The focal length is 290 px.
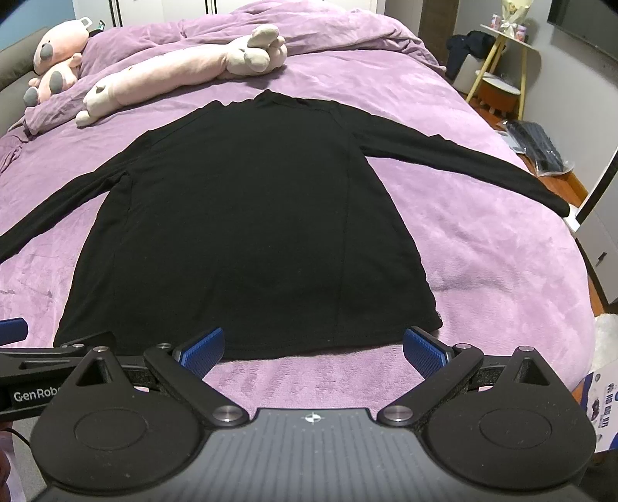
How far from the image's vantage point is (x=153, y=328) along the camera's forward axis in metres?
0.260

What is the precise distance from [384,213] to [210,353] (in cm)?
27.8

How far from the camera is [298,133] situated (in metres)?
0.450

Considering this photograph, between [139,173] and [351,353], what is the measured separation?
430 millimetres

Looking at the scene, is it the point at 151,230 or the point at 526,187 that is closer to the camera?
the point at 151,230

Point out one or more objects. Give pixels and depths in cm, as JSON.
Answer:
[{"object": "yellow-legged side table", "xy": [523, 83], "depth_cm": 133.4}]

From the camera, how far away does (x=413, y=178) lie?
0.389 metres

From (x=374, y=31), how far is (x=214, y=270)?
3.577ft

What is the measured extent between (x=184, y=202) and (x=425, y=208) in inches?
12.64

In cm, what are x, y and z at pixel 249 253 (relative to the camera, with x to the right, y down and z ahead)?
(-6.9, -1.0, 31.0)

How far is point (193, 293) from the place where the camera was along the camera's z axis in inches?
11.11

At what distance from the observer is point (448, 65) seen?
1.785m

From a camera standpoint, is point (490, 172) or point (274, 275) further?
point (490, 172)

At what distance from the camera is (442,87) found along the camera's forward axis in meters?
0.657

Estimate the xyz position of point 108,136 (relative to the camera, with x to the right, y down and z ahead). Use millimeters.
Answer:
(-511, -317, 537)

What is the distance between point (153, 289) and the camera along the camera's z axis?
0.281 m

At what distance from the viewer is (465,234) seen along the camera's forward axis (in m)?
0.326
